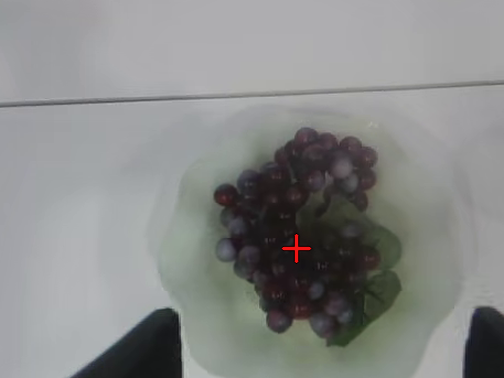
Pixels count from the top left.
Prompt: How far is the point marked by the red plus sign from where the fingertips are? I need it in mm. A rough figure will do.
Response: 271 mm.

